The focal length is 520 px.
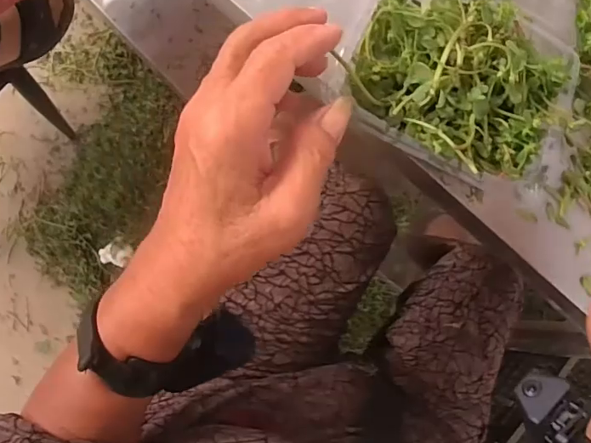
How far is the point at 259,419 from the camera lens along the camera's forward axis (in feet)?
1.225

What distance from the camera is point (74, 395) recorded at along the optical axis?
262 mm

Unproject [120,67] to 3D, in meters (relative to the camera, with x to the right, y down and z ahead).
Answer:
(-0.368, -0.300, 1.003)

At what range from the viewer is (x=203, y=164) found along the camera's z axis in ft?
0.677

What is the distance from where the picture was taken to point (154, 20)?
2.875 feet

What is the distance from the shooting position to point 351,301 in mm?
476

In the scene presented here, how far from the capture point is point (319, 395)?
408 millimetres

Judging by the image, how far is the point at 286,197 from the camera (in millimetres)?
217

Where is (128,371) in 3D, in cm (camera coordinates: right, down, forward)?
(-8.5, 7.8, 24.8)

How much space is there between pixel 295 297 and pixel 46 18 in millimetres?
475

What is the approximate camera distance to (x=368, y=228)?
1.564 ft

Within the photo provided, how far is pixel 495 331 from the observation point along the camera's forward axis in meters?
0.461

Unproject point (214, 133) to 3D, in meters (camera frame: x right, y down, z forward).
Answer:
(-0.032, -0.034, 0.203)
